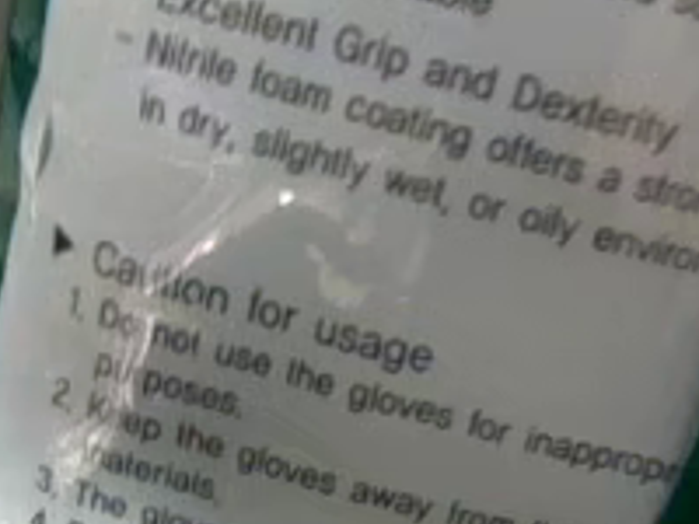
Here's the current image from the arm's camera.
The distance between the lens and the point at 648,319 is 3.4 inches.
The camera is separated from the point at 239,469 by 3.5 inches.
The photo places the point at 302,490 at a depth of 3.5 inches.
